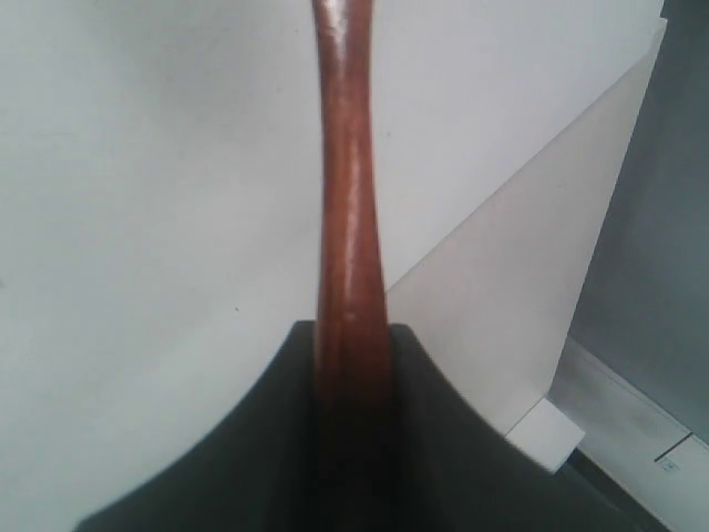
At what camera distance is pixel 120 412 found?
32.5 cm

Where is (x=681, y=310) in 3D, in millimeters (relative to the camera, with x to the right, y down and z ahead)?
(577, 123, 969)

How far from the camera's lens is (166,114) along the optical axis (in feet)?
0.80

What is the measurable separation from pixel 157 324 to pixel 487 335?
51.6cm

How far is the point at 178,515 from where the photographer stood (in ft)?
0.20

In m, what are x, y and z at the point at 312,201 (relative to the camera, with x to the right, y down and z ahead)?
(-0.025, -0.025, 0.343)

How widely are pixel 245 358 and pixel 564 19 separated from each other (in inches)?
14.15

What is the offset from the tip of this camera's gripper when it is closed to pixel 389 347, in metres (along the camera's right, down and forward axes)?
(0.007, -0.012, -0.019)

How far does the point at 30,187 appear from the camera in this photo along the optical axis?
0.22m

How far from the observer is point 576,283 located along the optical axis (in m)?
0.90

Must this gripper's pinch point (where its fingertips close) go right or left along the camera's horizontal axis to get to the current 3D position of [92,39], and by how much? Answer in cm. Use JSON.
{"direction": "left", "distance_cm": 9.8}

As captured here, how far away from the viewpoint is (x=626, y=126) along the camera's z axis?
26.54 inches

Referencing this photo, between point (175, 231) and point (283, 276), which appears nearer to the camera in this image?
point (175, 231)

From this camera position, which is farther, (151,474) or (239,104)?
(151,474)

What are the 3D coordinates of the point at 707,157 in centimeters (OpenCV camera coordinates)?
(50.2, -11.7, 78.2)

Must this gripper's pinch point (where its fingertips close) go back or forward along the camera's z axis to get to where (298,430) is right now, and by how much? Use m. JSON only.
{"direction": "back", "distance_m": 0.025}

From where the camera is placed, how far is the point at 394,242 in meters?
0.44

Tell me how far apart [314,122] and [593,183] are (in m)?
0.51

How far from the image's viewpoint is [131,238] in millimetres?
267

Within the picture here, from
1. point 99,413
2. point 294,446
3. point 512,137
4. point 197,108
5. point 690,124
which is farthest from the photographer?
point 690,124

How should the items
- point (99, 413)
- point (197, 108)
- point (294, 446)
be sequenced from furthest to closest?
point (99, 413)
point (197, 108)
point (294, 446)

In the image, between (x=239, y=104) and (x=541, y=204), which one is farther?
(x=541, y=204)

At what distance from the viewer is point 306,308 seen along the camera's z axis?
40.1cm

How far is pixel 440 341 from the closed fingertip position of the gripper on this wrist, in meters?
0.52

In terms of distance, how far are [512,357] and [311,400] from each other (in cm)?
82.2

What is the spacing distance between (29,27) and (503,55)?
0.32 metres

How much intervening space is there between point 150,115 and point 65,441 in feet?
0.63
